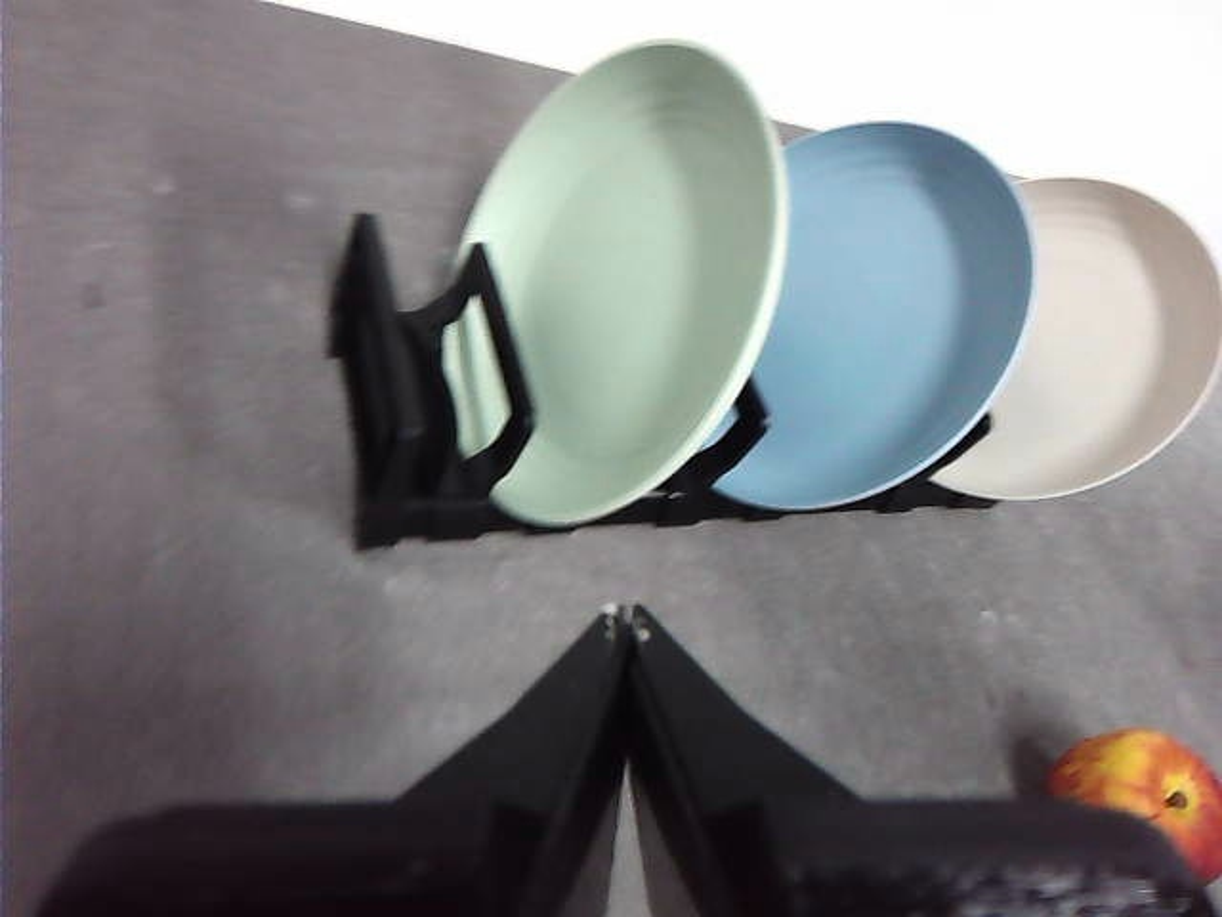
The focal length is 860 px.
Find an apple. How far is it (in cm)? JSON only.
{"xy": [1138, 772], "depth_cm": 38.9}
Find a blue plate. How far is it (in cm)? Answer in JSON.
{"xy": [905, 291], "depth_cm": 42.2}
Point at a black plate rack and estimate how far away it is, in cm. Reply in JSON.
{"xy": [379, 339], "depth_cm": 34.1}
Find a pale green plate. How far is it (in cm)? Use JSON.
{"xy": [631, 220], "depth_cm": 38.0}
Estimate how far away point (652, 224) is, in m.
0.370
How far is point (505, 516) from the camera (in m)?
0.387
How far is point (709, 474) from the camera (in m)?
0.425
